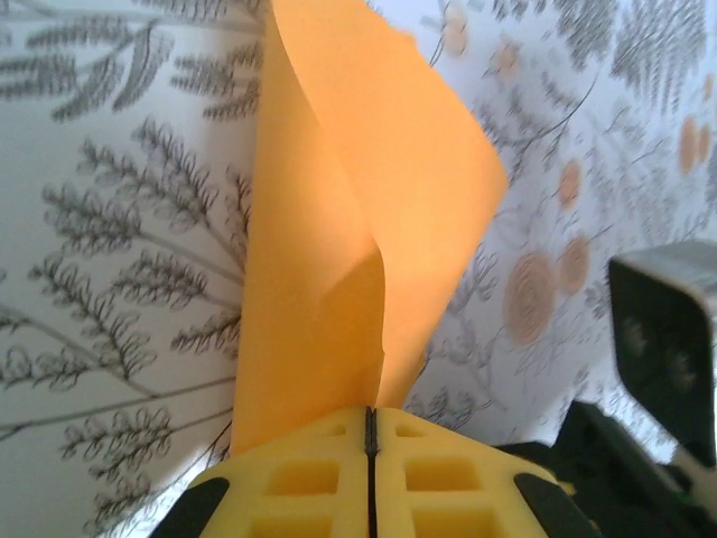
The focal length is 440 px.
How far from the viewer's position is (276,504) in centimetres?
5.7

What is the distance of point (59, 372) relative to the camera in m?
0.08

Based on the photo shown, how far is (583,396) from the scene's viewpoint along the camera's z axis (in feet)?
0.75

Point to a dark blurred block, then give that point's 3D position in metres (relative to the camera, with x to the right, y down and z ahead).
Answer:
(661, 336), at (0.069, 0.015, 0.099)

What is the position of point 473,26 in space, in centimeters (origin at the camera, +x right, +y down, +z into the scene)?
(3.5, -7.7, 13.8)

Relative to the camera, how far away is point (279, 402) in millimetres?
96

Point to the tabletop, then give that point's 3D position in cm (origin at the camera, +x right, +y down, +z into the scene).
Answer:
(112, 168), at (-4.5, -1.8, 7.8)

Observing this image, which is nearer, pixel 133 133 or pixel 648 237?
pixel 133 133

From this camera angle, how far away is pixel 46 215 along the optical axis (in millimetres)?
72

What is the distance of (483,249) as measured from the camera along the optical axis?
15.4cm

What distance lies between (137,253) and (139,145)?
0.02 metres

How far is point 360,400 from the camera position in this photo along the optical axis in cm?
9.6

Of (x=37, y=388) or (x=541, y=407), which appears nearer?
(x=37, y=388)

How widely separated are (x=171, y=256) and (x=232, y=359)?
0.088 ft

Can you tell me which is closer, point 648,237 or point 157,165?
point 157,165

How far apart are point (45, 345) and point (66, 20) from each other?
0.179 feet

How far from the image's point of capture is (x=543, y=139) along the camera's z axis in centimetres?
17.3

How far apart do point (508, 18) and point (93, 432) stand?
16.9 cm

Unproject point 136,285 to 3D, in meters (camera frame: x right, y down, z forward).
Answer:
(-0.043, 0.003, 0.082)
